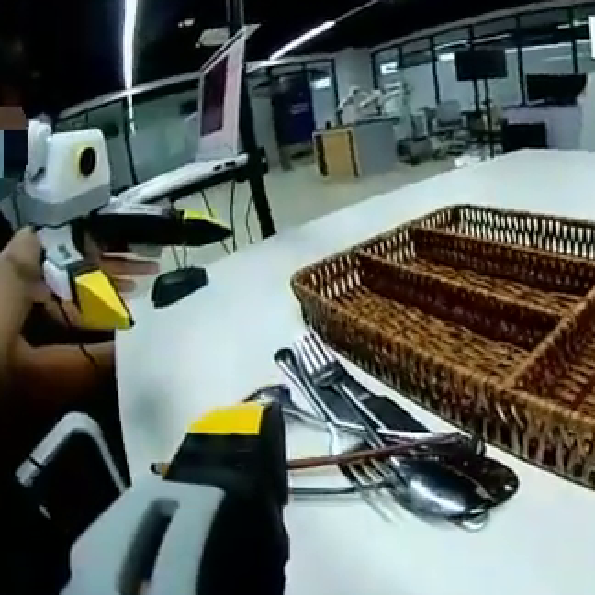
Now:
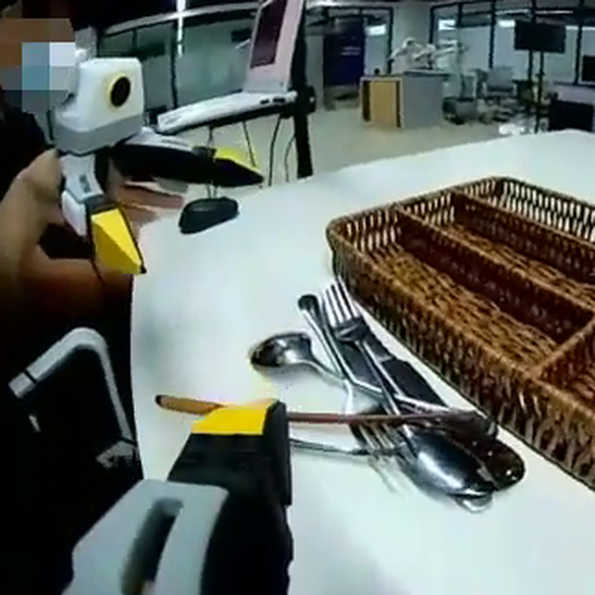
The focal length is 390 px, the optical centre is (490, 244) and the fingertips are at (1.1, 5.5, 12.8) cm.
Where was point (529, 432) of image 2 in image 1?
[516, 443]
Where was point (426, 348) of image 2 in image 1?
[402, 379]
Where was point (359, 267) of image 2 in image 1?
[325, 312]
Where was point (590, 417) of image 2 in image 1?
[568, 416]
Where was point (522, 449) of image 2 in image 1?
[513, 461]
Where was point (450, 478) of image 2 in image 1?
[445, 501]
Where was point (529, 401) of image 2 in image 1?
[508, 412]
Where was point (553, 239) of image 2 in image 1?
[513, 255]
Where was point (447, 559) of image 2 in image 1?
[450, 578]
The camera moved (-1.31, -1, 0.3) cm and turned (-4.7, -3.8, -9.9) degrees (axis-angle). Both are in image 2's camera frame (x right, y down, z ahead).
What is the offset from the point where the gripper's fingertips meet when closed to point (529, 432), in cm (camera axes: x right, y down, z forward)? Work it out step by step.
In image 1: (516, 443)
Lens distortion: too large to triangulate
Estimated depth: about 20.2 cm
Right of the camera: about 2.2 cm
Down from the camera: about 10.7 cm
From the fingertips = (right, down, depth) - fingertips = (2.2, 10.7, 20.2) - (1.1, 5.5, 12.8) = (1.1, 5.2, 7.4) cm
Between the fingers? no
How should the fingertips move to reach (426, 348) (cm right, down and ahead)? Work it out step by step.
In image 1: (402, 379)
Lens distortion: too large to triangulate
Estimated depth: about 26.0 cm
Right of the camera: about -4.4 cm
Down from the camera: about 7.2 cm
From the fingertips = (right, down, depth) - fingertips = (-4.4, 7.2, 26.0) - (1.1, 5.5, 12.8) = (-5.5, 1.7, 13.2) cm
Between the fingers? no
